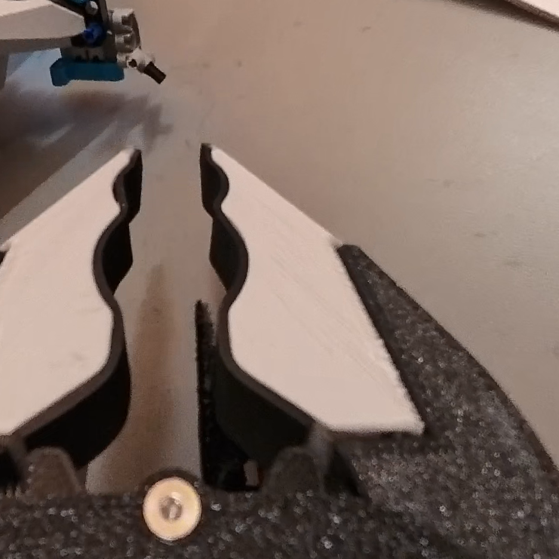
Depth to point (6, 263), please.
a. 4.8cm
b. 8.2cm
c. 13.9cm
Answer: b
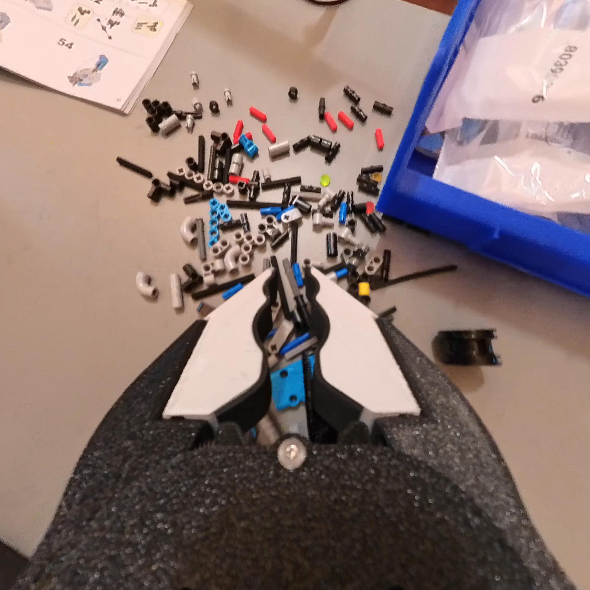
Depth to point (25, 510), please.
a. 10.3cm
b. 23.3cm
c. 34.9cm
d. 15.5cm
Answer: d
